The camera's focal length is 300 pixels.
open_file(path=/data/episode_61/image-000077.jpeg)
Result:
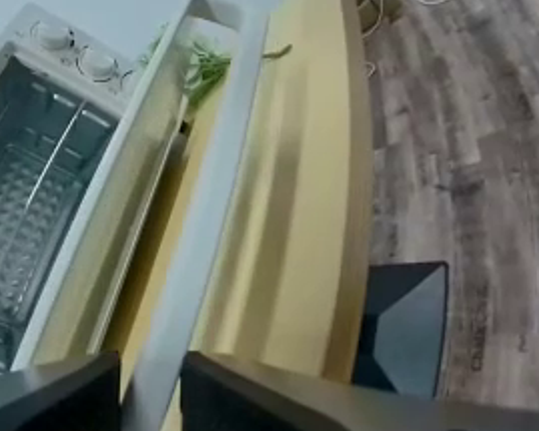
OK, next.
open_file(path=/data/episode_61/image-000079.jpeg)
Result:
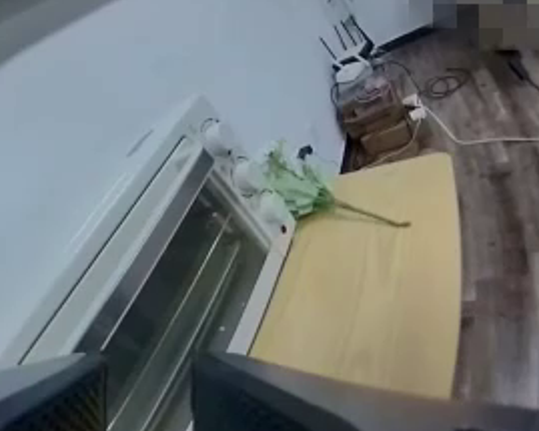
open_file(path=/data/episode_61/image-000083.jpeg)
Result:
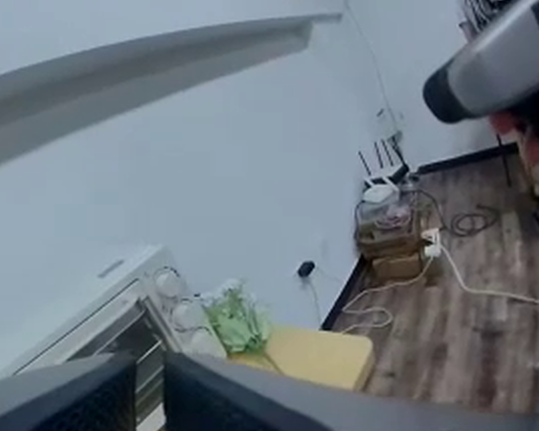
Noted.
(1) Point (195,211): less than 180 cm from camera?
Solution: Yes.
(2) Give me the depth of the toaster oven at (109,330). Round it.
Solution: I'd say 34 cm.
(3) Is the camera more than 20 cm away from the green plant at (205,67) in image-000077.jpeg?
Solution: Yes.
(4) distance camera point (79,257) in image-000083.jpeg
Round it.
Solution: The depth is 70 cm.
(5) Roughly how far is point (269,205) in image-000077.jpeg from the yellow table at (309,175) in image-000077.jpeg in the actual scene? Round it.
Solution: Estimated: 4 cm.
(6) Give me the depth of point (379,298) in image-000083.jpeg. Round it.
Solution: Depth: 170 cm.
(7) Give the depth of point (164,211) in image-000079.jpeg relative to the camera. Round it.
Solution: Close to 24 cm.
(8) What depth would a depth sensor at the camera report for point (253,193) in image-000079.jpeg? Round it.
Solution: Maybe 42 cm.
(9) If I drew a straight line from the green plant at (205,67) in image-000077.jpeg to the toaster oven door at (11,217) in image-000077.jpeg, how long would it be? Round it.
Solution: Just about 41 cm.
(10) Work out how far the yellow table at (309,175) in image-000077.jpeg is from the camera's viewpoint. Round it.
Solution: About 21 cm from the camera.
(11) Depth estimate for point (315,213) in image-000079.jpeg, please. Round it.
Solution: Approximately 53 cm.
